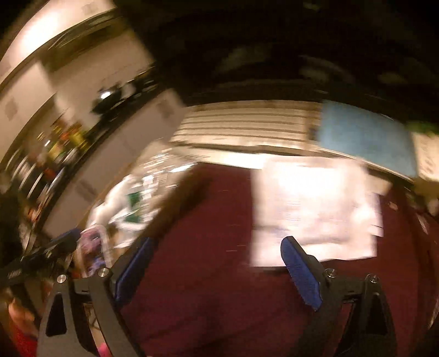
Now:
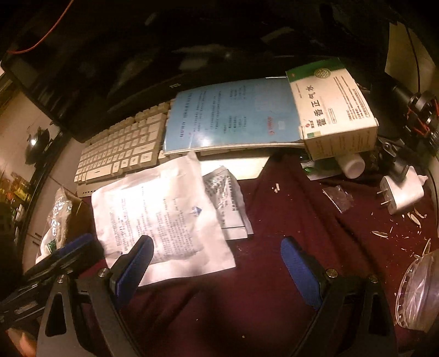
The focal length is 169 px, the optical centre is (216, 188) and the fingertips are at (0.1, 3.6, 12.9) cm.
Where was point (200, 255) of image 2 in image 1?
[351, 243]
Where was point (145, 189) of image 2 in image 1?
[323, 173]
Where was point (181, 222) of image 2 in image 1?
[347, 211]
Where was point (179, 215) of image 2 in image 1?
[347, 205]
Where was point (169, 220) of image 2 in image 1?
[341, 207]
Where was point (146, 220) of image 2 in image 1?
[324, 201]
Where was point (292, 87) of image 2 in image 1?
[413, 137]
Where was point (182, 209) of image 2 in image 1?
[349, 201]
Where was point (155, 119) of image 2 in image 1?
[297, 113]
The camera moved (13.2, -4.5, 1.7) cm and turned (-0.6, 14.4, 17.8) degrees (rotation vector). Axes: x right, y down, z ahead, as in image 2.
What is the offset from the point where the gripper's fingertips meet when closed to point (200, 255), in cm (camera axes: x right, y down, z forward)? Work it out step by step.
Same point in image 1: (351, 243)
Lens distortion: too large to triangulate
Depth: about 14.4 cm
Right of the camera: about -1.5 cm
Down from the camera: about 6.0 cm
Offset = (right, down, depth) - fingertips = (-1.5, 6.0, 14.4) - (0.1, 3.6, 12.9) = (-1.6, 2.4, 1.5) cm
Between the fingers? no
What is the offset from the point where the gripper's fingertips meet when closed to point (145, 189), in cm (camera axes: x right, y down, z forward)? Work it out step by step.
Same point in image 1: (323, 173)
Lens distortion: too large to triangulate
Depth: about 15.6 cm
Right of the camera: about -7.1 cm
Down from the camera: about 0.1 cm
Offset = (right, down, depth) - fingertips = (-7.1, 0.1, 15.6) - (0.1, 3.6, 12.9) = (-7.2, -3.5, 2.7) cm
Between the fingers? no
